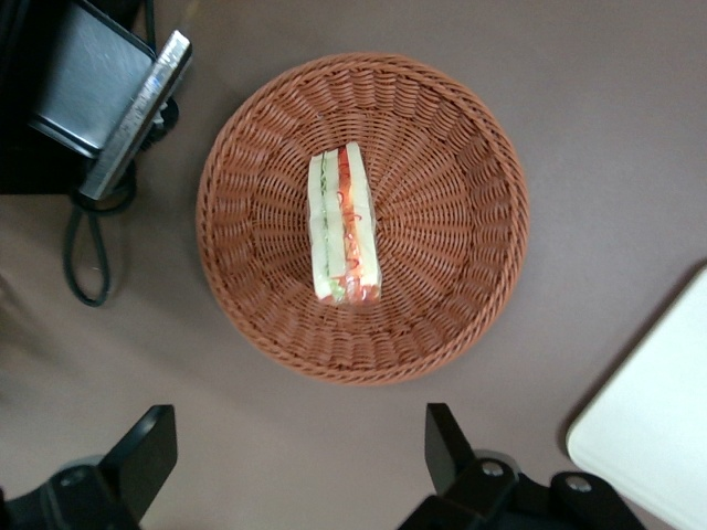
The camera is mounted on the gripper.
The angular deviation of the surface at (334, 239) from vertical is 49°.
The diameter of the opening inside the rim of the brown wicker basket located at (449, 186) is 273 millimetres.
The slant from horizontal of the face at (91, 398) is 0°.
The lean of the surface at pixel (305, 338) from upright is 33°.
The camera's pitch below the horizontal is 80°.
